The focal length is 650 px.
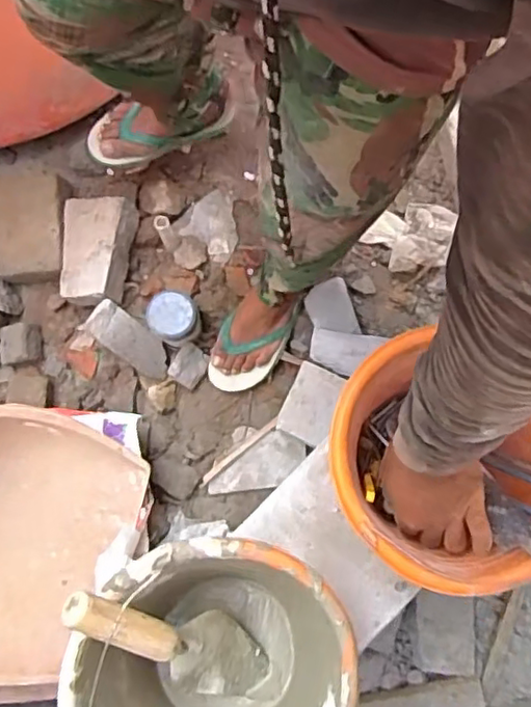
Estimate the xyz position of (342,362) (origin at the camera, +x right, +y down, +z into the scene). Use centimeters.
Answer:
(14.5, 1.8, 119.8)

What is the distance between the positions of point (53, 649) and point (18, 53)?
1051 millimetres

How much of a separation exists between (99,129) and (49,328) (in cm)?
39.7

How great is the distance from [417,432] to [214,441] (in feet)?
2.631

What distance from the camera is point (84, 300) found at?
1.300 m

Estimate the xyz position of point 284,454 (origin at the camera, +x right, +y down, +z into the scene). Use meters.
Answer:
(0.038, 0.195, 1.247)

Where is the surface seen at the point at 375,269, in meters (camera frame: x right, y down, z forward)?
(0.223, -0.169, 1.294)

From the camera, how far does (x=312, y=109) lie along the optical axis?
1.832ft

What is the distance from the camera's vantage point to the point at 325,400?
117.9 cm

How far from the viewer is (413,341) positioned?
24.76 inches

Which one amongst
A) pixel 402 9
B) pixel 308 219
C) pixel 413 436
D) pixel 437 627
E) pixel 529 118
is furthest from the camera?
pixel 437 627

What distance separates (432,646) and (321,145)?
882mm

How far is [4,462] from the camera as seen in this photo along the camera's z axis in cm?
123.5

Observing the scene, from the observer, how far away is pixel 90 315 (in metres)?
1.244

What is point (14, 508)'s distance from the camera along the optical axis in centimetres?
122.9

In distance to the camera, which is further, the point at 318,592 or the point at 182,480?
the point at 182,480

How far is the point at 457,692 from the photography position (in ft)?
3.567

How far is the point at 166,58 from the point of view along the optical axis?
2.896ft

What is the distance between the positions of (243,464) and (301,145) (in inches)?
30.45

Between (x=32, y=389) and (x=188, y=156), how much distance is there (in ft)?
1.886

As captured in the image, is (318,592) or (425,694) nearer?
(318,592)

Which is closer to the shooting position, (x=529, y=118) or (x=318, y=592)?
(x=529, y=118)

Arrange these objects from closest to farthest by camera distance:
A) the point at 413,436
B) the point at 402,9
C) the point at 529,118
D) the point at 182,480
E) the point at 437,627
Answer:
the point at 529,118 < the point at 402,9 < the point at 413,436 < the point at 437,627 < the point at 182,480
